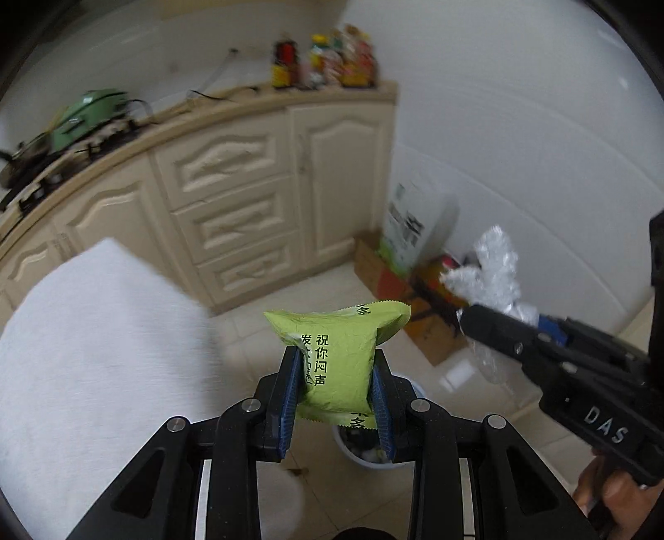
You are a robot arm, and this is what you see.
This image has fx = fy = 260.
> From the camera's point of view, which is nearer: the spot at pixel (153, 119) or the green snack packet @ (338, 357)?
The green snack packet @ (338, 357).
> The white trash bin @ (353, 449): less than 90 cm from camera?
Yes.
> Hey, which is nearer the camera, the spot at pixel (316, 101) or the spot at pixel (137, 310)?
The spot at pixel (137, 310).
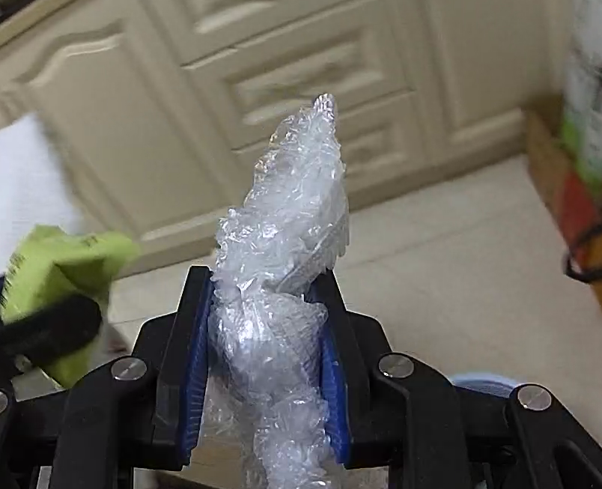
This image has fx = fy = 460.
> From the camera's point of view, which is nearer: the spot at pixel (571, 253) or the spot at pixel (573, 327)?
The spot at pixel (571, 253).
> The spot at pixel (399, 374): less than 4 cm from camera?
No.
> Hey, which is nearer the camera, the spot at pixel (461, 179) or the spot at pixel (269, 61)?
The spot at pixel (269, 61).
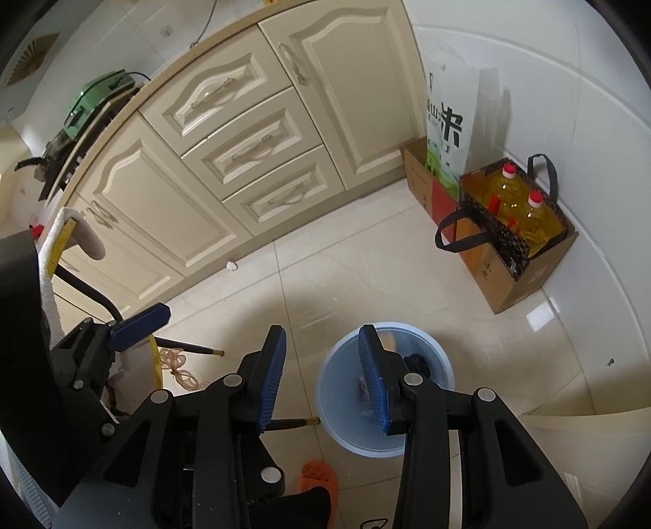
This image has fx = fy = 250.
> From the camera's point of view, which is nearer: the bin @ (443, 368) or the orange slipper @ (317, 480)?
The bin.
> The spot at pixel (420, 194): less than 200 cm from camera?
Yes.
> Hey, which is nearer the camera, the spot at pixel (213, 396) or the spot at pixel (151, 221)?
The spot at pixel (213, 396).
